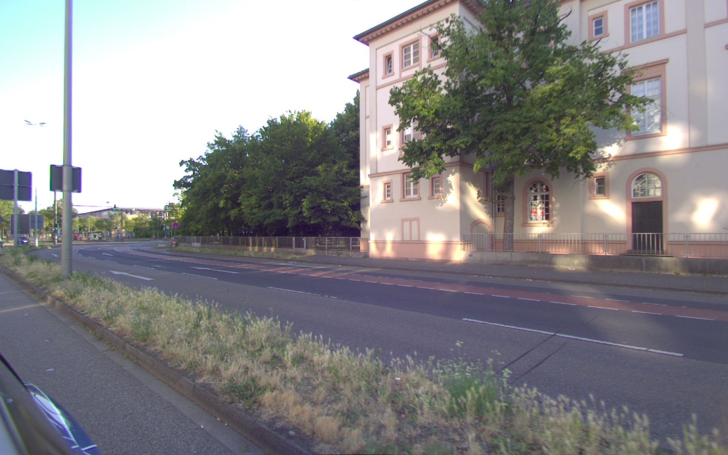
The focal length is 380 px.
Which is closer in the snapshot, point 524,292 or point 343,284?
point 524,292

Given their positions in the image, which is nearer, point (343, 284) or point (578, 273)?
point (343, 284)

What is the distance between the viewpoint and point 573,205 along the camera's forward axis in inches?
717

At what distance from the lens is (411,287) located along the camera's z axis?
10668 mm

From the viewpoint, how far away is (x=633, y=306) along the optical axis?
312 inches

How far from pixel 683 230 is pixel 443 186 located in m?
10.1

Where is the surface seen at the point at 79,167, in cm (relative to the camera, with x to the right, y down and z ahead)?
(-829, -168, 1123)

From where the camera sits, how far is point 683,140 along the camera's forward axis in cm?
1588

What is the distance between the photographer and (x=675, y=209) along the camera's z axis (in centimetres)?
1596

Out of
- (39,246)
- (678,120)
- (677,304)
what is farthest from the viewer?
(39,246)

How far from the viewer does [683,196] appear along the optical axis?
15792 millimetres

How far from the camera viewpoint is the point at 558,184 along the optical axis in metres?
18.7

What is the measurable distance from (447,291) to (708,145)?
13662 mm

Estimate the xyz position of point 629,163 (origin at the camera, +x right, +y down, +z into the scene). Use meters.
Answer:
(12.25, -2.73, 17.06)

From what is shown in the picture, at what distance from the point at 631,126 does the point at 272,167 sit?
20.6 m

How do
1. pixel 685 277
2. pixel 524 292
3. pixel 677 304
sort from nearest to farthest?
pixel 677 304
pixel 524 292
pixel 685 277

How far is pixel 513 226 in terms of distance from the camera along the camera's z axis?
1784cm

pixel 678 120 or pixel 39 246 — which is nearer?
pixel 678 120

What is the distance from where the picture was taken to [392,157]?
2114cm

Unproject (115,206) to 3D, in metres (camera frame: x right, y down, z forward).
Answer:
(-38.66, -3.10, 60.06)

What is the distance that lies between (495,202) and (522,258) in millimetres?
5410

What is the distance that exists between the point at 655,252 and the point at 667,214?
167 centimetres

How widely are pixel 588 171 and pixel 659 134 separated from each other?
4049 mm
